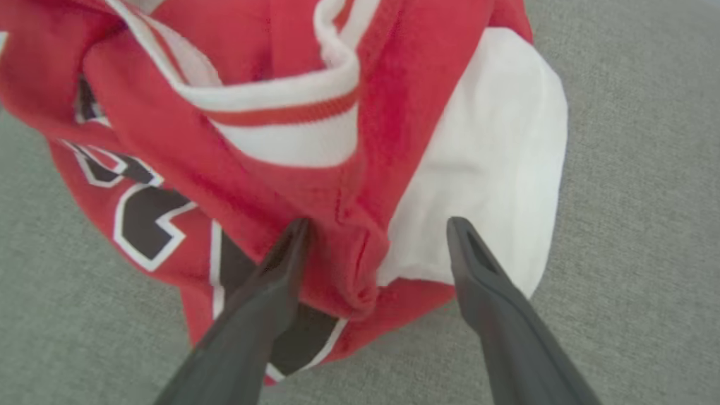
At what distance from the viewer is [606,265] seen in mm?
112

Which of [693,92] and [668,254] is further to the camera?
[693,92]

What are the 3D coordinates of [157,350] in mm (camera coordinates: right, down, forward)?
(-64, 47, 111)

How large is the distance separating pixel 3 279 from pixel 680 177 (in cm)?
25.1

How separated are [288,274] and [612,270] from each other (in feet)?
0.347

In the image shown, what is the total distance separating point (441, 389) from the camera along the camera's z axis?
103mm

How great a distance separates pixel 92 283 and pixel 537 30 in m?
0.198

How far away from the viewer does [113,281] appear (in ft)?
0.388

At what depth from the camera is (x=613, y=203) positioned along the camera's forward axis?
0.118 m

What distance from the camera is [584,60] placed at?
0.448 ft

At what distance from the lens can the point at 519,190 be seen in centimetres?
12.1

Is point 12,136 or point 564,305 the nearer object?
point 564,305

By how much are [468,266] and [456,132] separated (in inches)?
2.27

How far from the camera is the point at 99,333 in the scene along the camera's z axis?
11.4 cm

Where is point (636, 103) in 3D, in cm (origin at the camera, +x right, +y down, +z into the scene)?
(11.2, -4.0, 13.0)

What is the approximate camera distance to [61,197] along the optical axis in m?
0.130

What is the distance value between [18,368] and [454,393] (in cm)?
14.2

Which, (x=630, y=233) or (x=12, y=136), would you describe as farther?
(x=12, y=136)

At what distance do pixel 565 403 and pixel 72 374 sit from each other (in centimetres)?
14.0

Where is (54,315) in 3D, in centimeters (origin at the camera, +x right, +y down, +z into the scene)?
(-10.3, 3.8, 11.7)

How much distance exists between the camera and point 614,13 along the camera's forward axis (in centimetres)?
14.6
